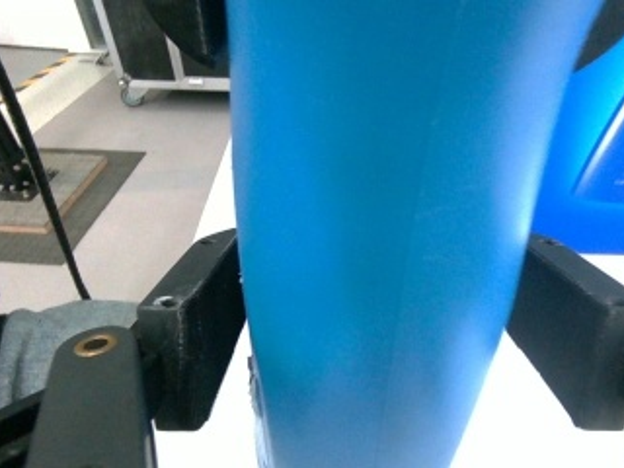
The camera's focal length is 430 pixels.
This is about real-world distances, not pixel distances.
- Please determine how far apart the point at (x=580, y=47) and the point at (x=59, y=188) are.
- about 1.73 meters
- What's the range from the camera to the point at (x=605, y=75)?
- about 0.19 meters
- Which is nearer to us in this shot, the point at (x=580, y=47) or the point at (x=127, y=182)?
- the point at (x=580, y=47)
- Quick one: the point at (x=104, y=192) nearer the lens than the point at (x=496, y=373)?
- no
- Distance of the point at (x=59, y=188) from the lens?
- about 1.52 meters
